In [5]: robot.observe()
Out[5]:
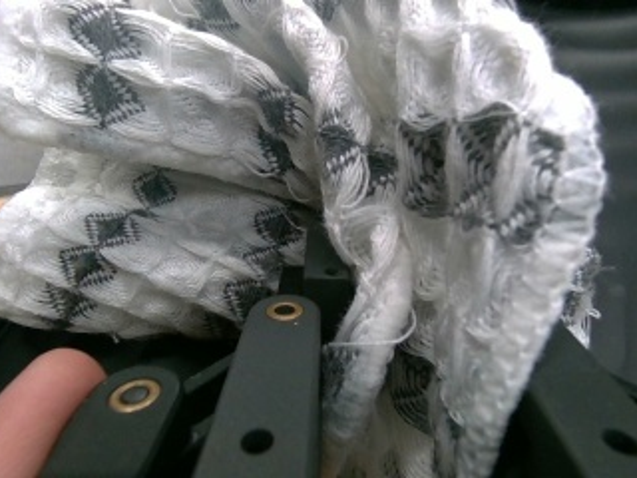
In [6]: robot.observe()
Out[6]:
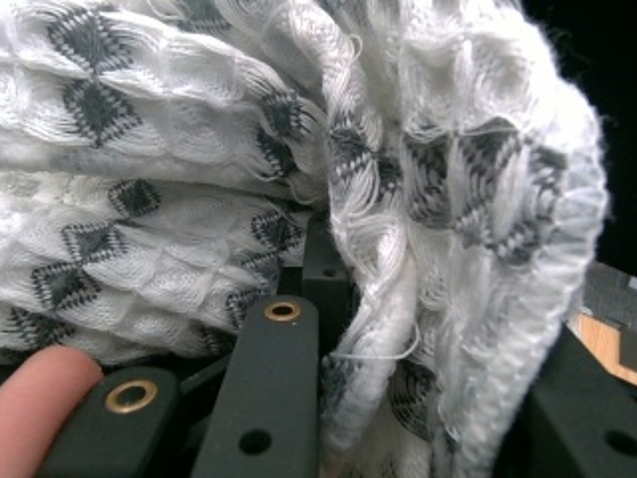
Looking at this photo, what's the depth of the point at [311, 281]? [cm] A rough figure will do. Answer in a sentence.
The camera sees the point at [311, 281] at a depth of 8 cm.
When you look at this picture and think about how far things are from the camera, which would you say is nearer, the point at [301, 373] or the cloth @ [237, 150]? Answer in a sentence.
The point at [301, 373] and the cloth @ [237, 150] differ in depth, and the closer of them is the point at [301, 373].
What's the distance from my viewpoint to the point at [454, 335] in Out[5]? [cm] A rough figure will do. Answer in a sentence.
The range from the camera to the point at [454, 335] in Out[5] is 7 cm.
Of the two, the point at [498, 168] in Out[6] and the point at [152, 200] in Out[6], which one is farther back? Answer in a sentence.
Looking at the point at [498, 168] in Out[6] and the point at [152, 200] in Out[6], the one further back is the point at [152, 200] in Out[6].
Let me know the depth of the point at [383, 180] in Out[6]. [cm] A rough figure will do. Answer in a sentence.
The distance between the camera and the point at [383, 180] in Out[6] comes out to 8 cm.
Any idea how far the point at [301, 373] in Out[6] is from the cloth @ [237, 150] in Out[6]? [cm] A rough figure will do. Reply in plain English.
Straight-line distance, the point at [301, 373] in Out[6] to the cloth @ [237, 150] in Out[6]: 6 cm.
